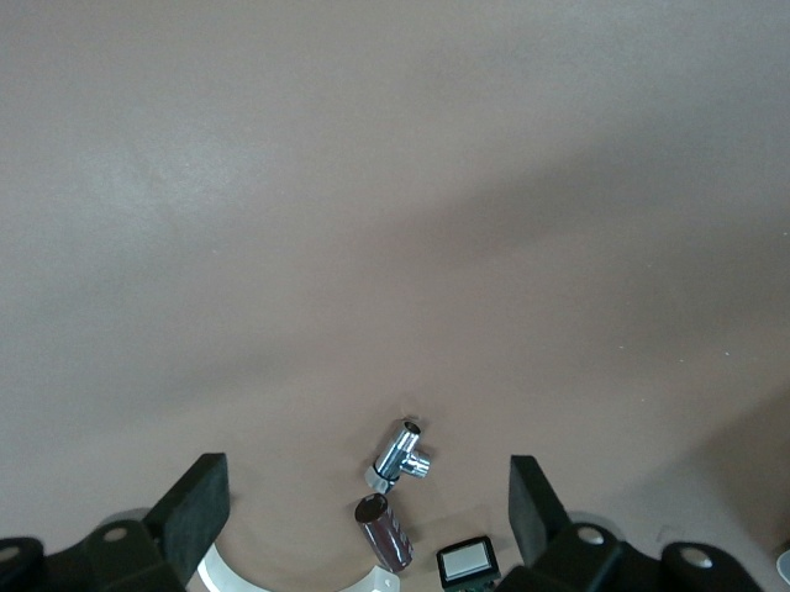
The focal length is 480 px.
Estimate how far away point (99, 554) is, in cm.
9.9
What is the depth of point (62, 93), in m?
0.286
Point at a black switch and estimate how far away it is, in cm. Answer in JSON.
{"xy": [465, 563], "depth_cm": 40.9}
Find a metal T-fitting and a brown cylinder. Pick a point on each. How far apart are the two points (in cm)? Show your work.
Metal T-fitting: pixel (403, 453), depth ≈ 36.7 cm
Brown cylinder: pixel (384, 532), depth ≈ 38.6 cm
Offset in the image plane ≈ 7.2 cm
Depth offset = 38.6 - 36.7 = 1.9 cm
Total distance = √(offset in the image plane² + depth offset²) = √(7.2² + 1.9²) = 7.4 cm
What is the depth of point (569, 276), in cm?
34.1
